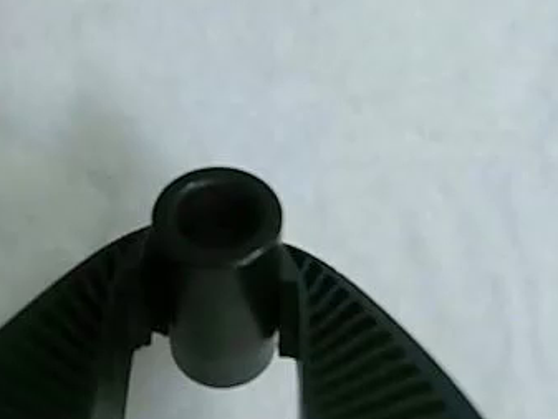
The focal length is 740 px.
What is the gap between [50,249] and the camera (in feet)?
0.465

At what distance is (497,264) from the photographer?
0.153 m

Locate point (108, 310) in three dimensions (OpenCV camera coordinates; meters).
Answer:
(-0.024, 0.014, 0.107)

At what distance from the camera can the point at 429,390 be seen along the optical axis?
0.312ft

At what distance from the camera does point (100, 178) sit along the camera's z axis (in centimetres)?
14.4

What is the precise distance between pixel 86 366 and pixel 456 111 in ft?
0.303

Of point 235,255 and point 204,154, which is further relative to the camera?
point 204,154

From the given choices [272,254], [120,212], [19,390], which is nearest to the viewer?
[19,390]

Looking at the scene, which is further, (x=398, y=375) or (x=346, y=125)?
(x=346, y=125)

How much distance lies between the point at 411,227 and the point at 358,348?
2.09 inches

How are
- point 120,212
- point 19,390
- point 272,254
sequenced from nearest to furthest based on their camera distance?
1. point 19,390
2. point 272,254
3. point 120,212

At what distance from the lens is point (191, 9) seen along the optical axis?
0.483ft

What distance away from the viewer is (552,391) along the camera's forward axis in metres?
0.153

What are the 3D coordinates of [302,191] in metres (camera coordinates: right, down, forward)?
(0.005, -0.004, 0.149)

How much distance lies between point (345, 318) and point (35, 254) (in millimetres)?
65

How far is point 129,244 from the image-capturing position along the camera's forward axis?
0.413 feet

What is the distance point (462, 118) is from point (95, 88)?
74mm

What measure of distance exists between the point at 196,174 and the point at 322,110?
1.63 inches

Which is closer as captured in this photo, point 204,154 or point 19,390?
point 19,390

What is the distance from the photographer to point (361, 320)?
109mm

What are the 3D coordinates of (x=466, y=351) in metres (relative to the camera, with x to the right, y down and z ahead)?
(0.037, 0.028, 0.151)

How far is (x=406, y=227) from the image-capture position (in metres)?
0.151

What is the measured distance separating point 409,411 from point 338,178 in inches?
2.59
